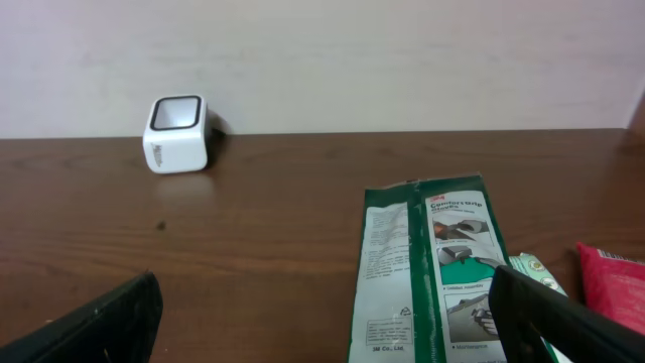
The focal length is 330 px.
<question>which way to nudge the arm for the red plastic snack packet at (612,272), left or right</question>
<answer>From the hand's current position, the red plastic snack packet at (612,272) is to the right.</answer>
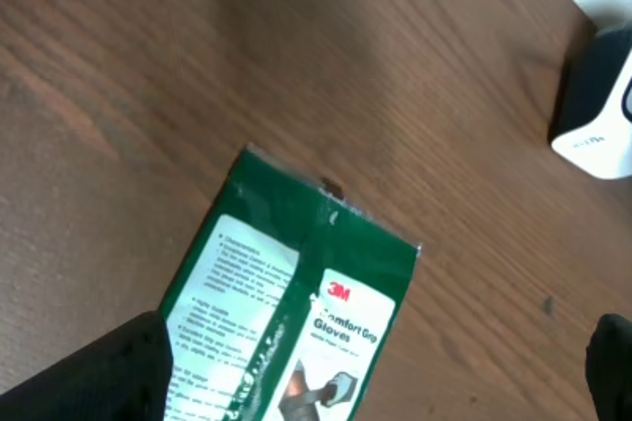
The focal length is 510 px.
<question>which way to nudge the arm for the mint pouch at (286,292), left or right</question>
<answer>From the hand's current position, the mint pouch at (286,292) is to the left.</answer>
